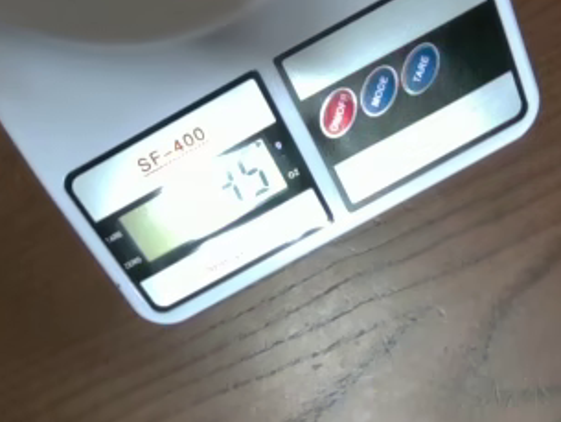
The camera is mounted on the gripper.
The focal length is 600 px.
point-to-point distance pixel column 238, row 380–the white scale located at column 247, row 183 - 82 millimetres
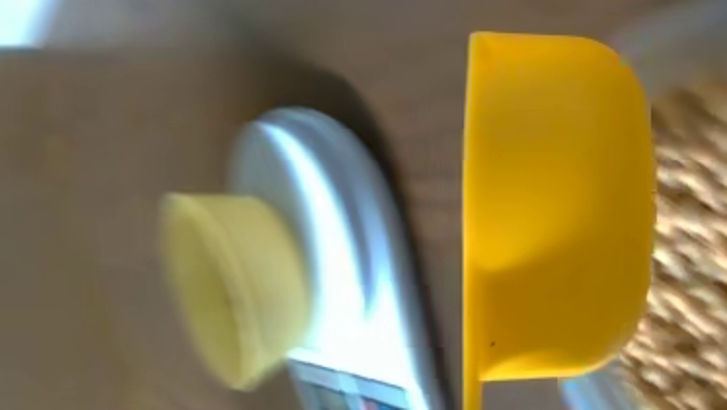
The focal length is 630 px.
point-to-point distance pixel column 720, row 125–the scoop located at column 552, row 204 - 70 millimetres
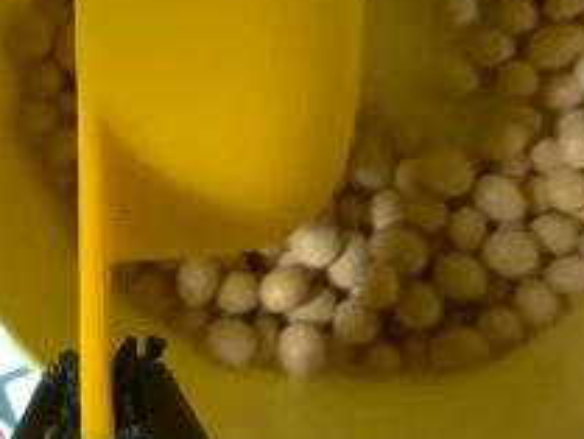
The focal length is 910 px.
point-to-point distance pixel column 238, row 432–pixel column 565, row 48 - 73 millimetres
